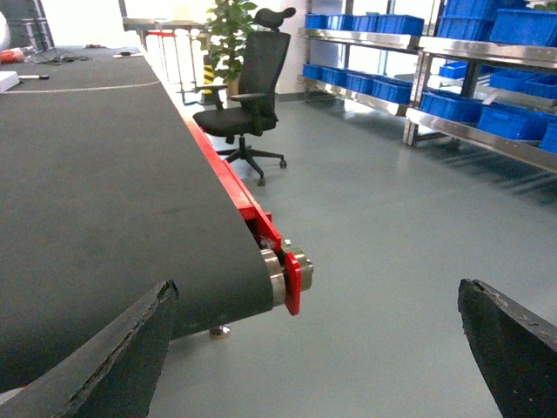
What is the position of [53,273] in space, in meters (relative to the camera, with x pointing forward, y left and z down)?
(0.440, 0.292, 0.072)

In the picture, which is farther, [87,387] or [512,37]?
[512,37]

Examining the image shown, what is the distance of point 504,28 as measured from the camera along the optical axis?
83.77 inches

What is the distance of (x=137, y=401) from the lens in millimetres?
80

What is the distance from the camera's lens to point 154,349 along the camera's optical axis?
8.6 centimetres

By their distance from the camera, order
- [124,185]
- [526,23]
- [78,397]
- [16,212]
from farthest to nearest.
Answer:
[526,23]
[124,185]
[16,212]
[78,397]

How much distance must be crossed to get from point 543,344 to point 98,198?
0.671 m

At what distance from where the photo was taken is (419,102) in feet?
9.642

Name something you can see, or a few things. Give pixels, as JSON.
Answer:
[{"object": "black office chair", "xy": [248, 97]}]

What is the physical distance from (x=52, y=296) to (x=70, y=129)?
2.373ft

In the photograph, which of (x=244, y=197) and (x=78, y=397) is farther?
(x=244, y=197)

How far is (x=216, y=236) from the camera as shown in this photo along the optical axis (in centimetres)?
51.9

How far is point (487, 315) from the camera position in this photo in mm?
87

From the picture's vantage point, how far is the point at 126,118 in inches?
41.25

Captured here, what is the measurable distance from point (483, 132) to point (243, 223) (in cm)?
245.5

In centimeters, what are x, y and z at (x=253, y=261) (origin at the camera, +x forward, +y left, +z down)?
(47.8, 4.3, 6.1)

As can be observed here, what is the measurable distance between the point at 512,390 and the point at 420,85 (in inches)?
126.71

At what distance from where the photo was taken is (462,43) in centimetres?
239.7
